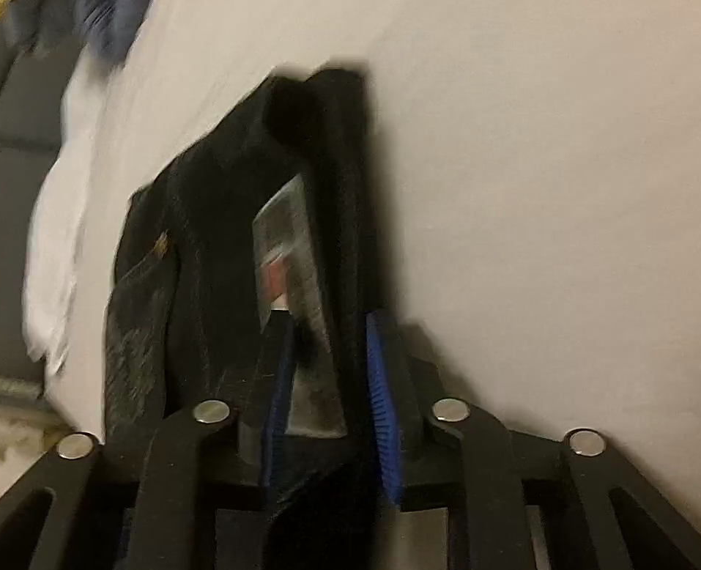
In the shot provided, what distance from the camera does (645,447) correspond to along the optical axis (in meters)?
0.074

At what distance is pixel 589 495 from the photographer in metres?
0.062

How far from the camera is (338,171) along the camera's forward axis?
14.0 cm

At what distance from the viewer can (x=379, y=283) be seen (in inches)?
5.51

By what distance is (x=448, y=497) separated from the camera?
0.230ft

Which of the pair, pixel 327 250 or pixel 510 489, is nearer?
pixel 510 489

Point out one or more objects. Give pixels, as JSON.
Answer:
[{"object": "pants", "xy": [210, 250]}]

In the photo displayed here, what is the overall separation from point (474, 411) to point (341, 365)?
4.9cm

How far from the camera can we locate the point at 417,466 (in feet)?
0.240

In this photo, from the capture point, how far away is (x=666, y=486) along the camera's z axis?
0.068 meters

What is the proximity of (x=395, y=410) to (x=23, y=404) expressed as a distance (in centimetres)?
171.4

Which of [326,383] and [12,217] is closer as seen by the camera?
[326,383]

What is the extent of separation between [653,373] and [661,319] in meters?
0.011

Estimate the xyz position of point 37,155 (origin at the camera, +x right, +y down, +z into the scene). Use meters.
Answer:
(-1.277, -0.485, 1.500)

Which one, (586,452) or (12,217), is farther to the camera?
(12,217)

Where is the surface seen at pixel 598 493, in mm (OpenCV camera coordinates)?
(40, 35, 62)

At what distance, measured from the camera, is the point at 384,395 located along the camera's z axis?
90 millimetres

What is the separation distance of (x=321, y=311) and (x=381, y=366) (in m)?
0.035
